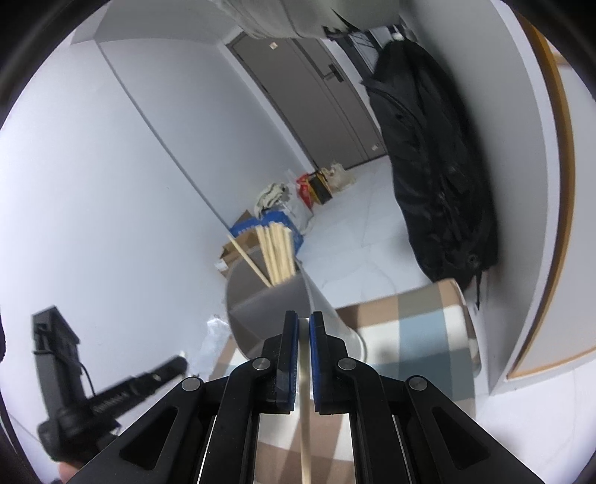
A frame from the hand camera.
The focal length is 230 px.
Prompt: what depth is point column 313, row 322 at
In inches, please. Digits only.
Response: 4.3

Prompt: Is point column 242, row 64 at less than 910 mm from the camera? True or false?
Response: False

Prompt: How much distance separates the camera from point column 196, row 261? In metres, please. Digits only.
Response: 1.194

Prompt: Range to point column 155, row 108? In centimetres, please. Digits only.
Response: 105.1

